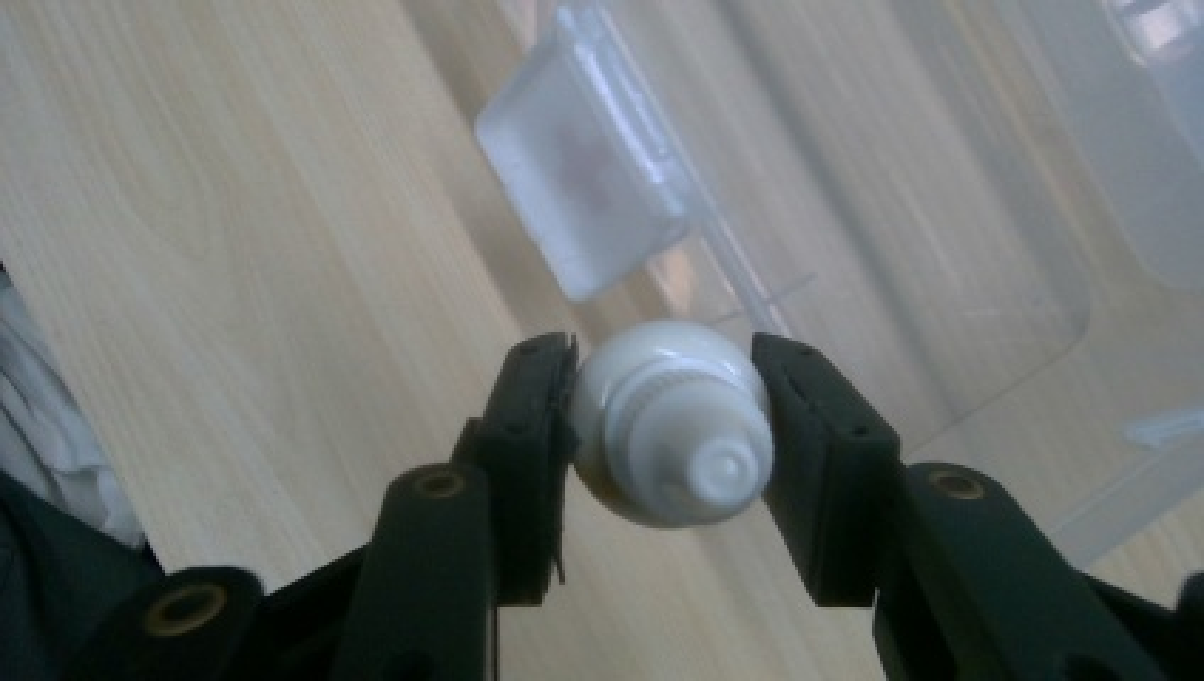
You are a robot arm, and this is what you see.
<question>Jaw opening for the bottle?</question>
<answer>About 1.1 inches.</answer>
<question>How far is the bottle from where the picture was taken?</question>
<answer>The depth is 3.1 inches.</answer>
